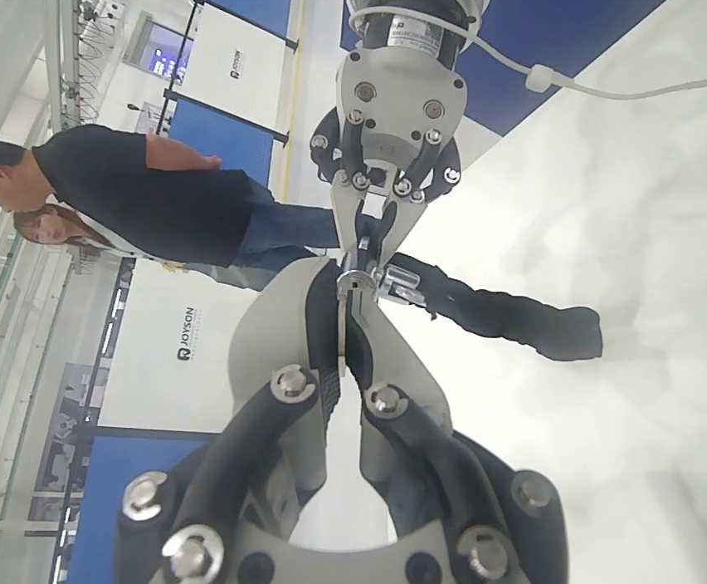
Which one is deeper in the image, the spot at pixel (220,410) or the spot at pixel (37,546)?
The spot at pixel (37,546) sits farther back.

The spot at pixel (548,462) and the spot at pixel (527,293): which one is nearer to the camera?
Going with the spot at pixel (548,462).

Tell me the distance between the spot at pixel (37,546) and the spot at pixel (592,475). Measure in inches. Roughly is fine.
approx 226 in

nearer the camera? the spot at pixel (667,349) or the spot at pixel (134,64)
Closer: the spot at pixel (667,349)

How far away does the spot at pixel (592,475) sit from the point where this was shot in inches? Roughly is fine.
Around 13 in.

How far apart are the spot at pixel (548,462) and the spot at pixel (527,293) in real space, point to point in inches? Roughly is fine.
Somewhere around 7 in.

